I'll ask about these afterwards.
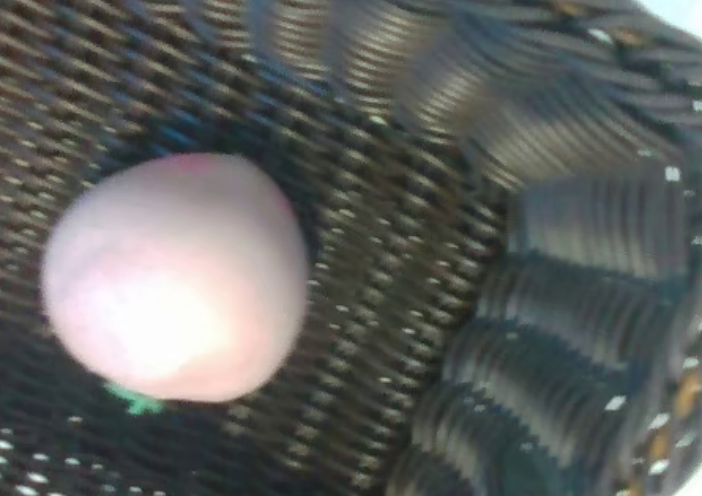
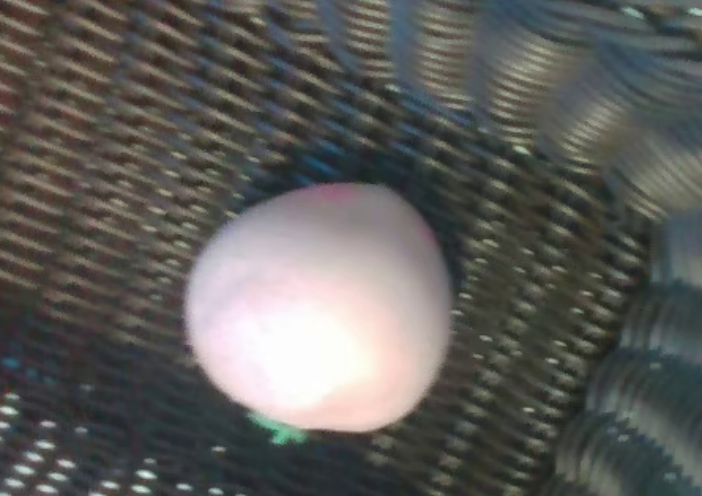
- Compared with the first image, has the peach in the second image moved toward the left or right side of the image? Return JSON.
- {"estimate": "right"}
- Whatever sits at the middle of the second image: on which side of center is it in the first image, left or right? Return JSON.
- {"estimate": "left"}
